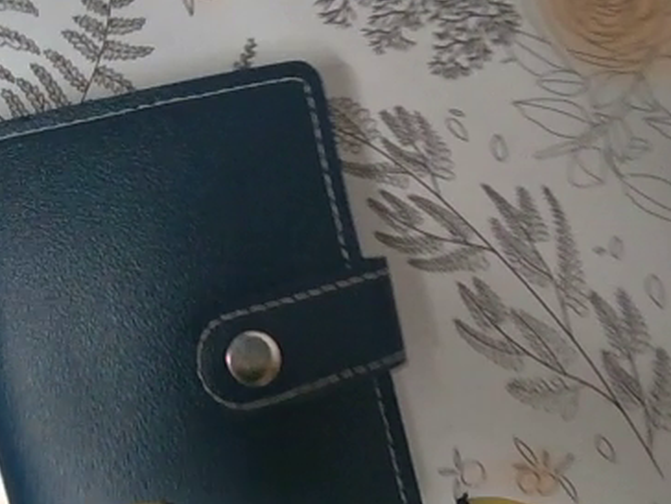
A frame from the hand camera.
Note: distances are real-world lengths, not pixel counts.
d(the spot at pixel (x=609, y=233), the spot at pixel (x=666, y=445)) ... 4.9 centimeters
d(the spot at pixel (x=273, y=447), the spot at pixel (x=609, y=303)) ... 8.1 centimeters
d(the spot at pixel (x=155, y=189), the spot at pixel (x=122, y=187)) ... 0.6 centimeters
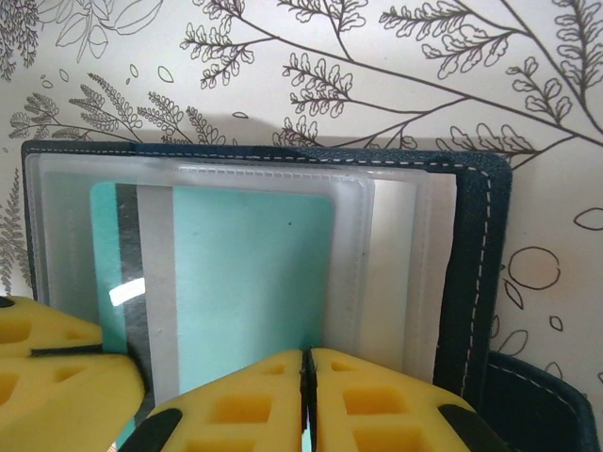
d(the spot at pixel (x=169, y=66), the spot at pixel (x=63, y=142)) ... 5.1 centimeters
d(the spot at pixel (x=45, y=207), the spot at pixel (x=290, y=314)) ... 9.2 centimeters
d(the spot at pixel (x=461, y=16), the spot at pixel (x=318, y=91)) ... 3.3 centimeters
